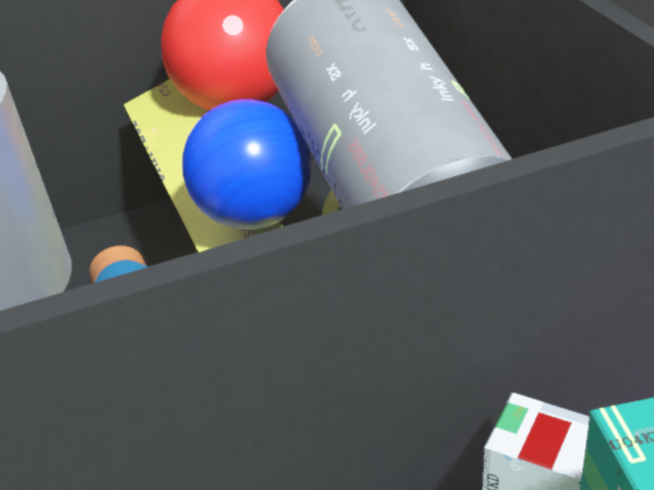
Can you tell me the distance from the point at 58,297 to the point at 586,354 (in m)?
0.216

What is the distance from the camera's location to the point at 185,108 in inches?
21.13

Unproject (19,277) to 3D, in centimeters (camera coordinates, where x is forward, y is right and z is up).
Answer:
(36.9, -11.5, -1.2)

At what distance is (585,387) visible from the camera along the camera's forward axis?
16.34 inches

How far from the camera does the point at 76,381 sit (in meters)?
0.308

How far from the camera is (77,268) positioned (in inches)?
22.88

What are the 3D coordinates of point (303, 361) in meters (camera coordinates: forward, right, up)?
(0.341, -0.008, -0.040)

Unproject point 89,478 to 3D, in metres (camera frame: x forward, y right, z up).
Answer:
(0.333, -0.080, -0.078)

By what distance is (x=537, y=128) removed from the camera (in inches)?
19.93

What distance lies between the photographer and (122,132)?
0.592 meters

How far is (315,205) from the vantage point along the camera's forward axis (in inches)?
24.23

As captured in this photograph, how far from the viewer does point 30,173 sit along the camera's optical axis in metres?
0.372

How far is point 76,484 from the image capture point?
1.090 feet
